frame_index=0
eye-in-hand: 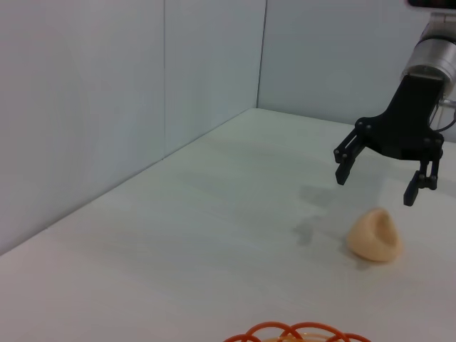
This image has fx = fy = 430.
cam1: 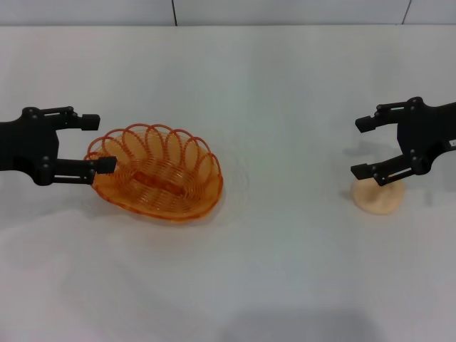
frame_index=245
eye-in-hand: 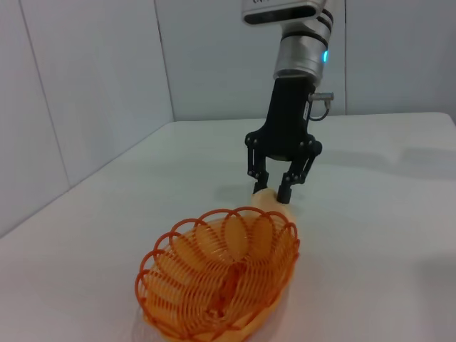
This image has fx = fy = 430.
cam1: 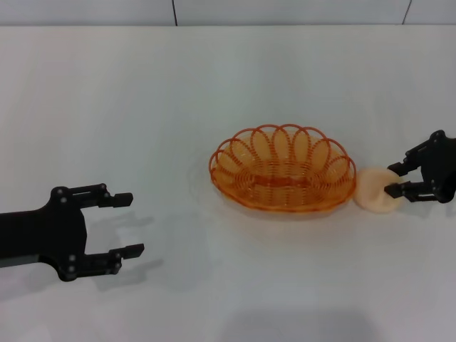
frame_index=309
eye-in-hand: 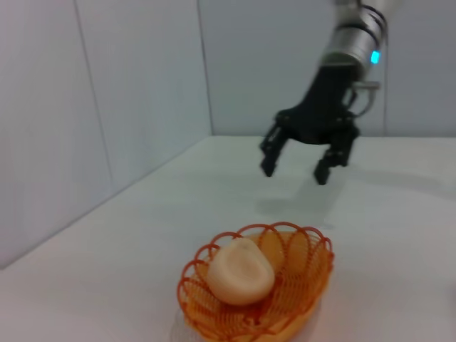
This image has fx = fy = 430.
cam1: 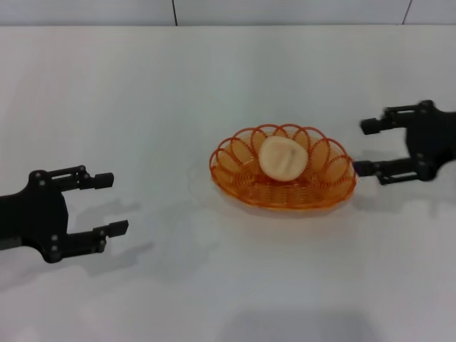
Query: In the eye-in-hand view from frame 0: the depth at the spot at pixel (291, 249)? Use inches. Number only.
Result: 19.3
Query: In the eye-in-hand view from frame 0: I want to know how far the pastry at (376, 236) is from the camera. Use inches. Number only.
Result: 18.4
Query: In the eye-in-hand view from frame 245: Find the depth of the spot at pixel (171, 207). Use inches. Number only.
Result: 22.8
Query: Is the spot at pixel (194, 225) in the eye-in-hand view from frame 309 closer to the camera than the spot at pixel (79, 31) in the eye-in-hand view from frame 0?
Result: No
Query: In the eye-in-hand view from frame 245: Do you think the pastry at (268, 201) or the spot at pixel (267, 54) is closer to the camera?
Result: pastry at (268, 201)
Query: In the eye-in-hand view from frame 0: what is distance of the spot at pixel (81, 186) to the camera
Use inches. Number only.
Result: 21.1
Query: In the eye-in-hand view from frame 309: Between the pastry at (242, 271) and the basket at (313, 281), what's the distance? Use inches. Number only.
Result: 2.7
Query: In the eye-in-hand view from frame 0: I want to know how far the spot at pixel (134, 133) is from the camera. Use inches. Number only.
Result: 23.7
